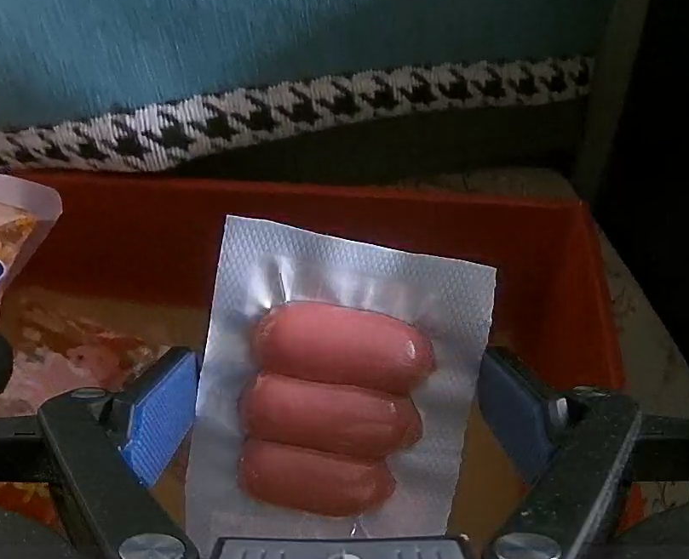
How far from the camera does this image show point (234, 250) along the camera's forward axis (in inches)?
5.66

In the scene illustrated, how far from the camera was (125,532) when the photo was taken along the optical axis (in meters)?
0.061

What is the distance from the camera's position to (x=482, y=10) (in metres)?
0.241

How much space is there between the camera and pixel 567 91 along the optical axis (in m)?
0.283

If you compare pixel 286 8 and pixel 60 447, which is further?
pixel 286 8

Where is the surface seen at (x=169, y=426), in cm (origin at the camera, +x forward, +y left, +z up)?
(11.6, 3.3, -2.8)

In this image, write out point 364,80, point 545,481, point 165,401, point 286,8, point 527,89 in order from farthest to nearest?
1. point 527,89
2. point 364,80
3. point 286,8
4. point 165,401
5. point 545,481

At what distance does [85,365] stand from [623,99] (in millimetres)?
279

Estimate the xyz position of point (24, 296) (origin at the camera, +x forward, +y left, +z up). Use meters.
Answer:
(0.287, 0.158, -0.011)

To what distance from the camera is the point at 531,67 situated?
26.6 cm

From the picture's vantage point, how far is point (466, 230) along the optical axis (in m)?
0.243

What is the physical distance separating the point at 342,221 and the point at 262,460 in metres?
0.127

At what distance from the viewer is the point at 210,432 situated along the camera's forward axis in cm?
14.2

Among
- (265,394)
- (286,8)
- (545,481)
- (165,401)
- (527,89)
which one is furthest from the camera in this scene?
(527,89)

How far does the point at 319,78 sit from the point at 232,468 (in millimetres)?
162

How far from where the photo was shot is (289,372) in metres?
0.140

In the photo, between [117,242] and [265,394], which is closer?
[265,394]

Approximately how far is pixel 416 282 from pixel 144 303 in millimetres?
179

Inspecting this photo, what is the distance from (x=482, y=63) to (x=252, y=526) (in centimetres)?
20.8

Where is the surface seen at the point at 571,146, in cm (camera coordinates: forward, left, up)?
(32.8, -12.5, 7.1)

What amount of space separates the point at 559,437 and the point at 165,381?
0.072 metres

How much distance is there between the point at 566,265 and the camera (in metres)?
0.236

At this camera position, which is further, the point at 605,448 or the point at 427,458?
the point at 427,458
